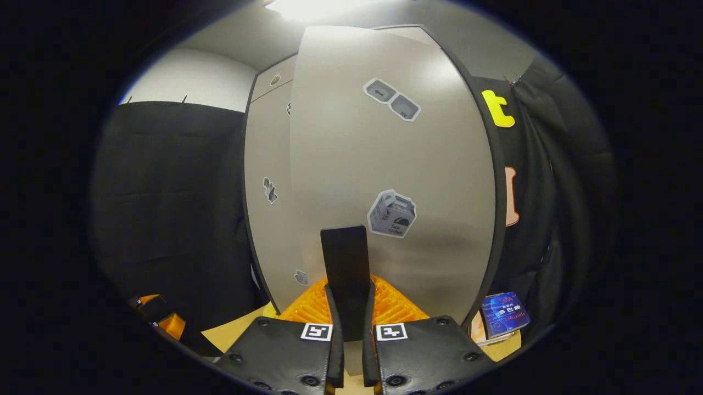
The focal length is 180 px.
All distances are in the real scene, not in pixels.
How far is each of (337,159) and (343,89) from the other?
83mm

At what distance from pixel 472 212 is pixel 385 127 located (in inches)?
4.19

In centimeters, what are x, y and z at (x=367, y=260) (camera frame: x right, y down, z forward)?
(1.0, 4.4, 11.1)

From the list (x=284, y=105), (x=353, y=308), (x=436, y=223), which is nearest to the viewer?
(x=353, y=308)

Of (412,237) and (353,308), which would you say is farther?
(412,237)

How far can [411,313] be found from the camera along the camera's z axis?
2.95 inches

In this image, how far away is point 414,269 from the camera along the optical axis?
13.6 centimetres

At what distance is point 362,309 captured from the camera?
0.337 ft

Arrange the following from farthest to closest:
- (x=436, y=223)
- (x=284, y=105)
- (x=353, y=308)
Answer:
(x=284, y=105) > (x=436, y=223) > (x=353, y=308)

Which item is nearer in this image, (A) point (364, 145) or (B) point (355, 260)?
(B) point (355, 260)

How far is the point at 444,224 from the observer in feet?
0.419

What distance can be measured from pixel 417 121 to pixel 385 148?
0.039 m

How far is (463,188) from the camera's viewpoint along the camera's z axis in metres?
0.121

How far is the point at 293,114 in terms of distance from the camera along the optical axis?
0.157m

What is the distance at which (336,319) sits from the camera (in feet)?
0.234

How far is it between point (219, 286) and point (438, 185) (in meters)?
1.200

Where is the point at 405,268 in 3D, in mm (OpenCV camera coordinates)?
(45, 65, 138)

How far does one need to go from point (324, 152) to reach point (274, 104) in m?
0.128

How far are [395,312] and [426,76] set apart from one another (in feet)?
0.706

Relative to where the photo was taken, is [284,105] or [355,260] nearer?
[355,260]

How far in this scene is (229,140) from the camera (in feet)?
2.930

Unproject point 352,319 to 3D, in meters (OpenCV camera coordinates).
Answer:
(0.000, 0.093, 0.099)

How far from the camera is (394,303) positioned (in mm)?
87
